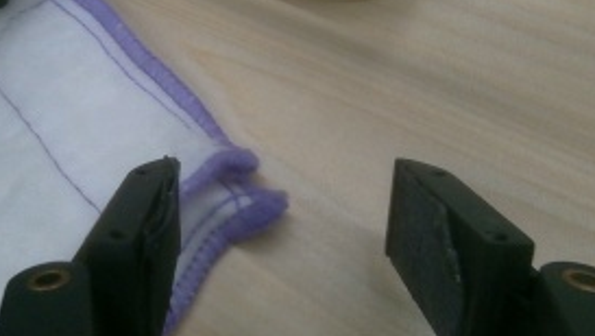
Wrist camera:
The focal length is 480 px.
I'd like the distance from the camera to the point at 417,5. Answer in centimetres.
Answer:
15.9 centimetres
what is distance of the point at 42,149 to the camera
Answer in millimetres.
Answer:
127 millimetres
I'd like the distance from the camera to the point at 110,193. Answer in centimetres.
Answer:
11.7 centimetres
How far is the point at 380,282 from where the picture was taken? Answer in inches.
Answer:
5.1 inches
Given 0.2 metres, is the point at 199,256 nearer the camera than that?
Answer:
yes
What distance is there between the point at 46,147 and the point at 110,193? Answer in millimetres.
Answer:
28 millimetres
